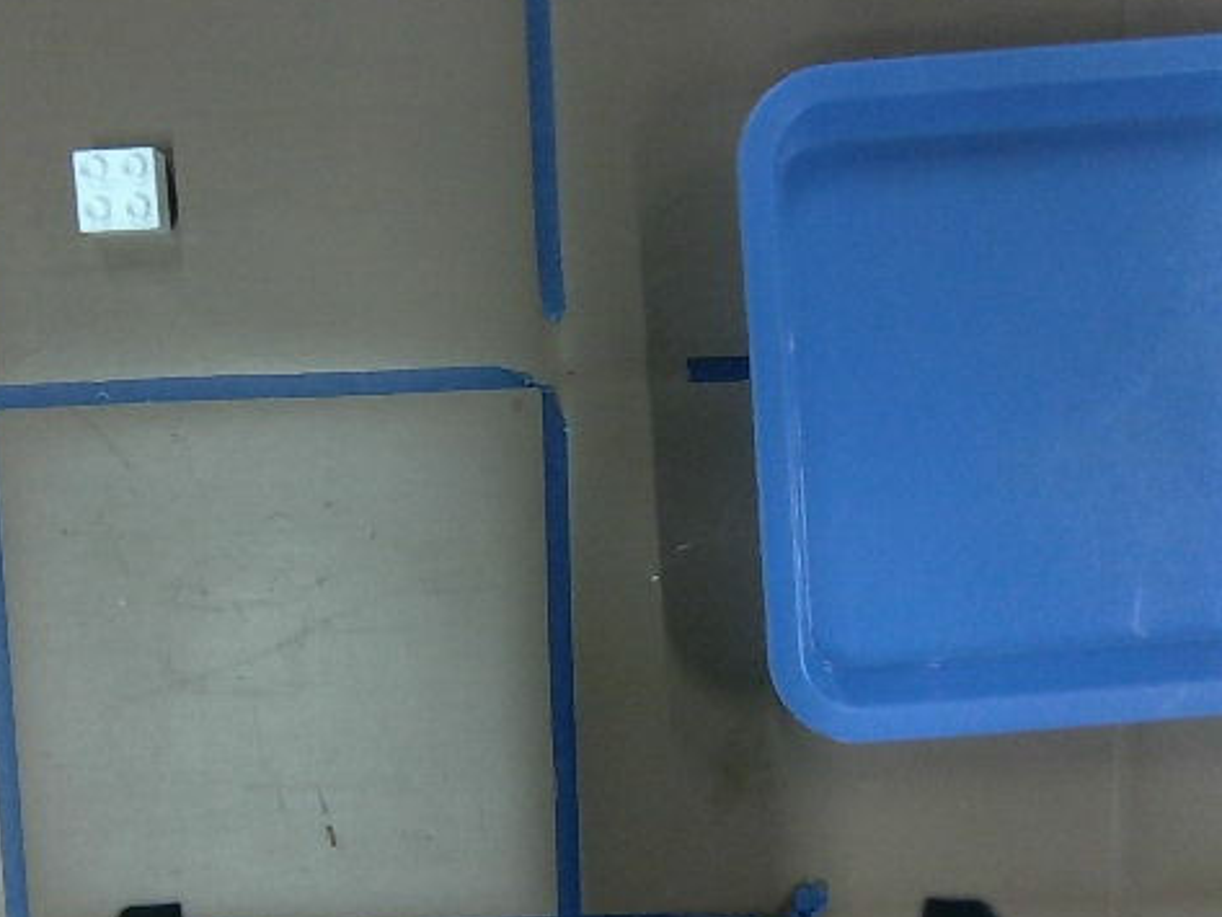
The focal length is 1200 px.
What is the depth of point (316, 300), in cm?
50.2
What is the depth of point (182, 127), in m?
0.495
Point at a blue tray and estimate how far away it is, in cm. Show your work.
Position in the image: (1019, 251)
Edge pixels: (1009, 53), (1051, 726)
Apparent size = √((1051 - 1009)² + (726 - 53)²) = 674 px
Actual size ≈ 26.6 cm
Distance = focal length · actual size / apparent size = 1200 · 26.6 / 674 = 47.4 cm
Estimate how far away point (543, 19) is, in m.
0.489
